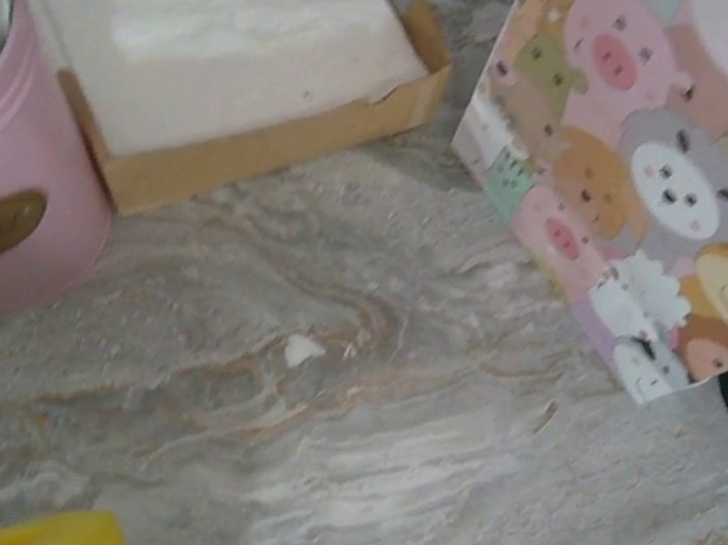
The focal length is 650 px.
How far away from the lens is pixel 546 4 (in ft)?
0.986

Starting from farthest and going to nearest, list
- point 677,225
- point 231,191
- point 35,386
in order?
point 231,191
point 35,386
point 677,225

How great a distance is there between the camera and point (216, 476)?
340 mm

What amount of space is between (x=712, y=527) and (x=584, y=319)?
0.484 ft

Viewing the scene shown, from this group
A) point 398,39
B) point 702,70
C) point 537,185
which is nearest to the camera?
point 702,70

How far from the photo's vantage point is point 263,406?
14.04 inches

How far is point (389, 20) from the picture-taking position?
43.4 centimetres

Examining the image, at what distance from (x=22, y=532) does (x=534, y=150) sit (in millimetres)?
323

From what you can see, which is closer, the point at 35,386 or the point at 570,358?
the point at 35,386

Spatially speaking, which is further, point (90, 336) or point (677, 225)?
point (90, 336)

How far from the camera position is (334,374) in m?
0.368

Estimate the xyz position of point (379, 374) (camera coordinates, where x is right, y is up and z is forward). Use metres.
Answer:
(0.010, -0.058, 0.372)

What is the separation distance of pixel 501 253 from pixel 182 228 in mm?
193

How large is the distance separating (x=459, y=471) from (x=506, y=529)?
0.041m

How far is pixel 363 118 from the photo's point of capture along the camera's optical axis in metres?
0.392

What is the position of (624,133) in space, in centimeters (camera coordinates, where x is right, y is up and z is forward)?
(12.0, 6.4, 29.3)

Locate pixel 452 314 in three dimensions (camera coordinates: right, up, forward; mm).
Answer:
(54, -26, 393)

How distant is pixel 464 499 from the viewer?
1.155 feet

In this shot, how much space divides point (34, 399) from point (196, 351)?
8.0 cm

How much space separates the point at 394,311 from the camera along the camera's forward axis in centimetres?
38.8

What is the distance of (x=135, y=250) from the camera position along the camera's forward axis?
37.9 cm

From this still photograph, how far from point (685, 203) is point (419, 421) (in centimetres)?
18.3

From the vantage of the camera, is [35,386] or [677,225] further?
[35,386]
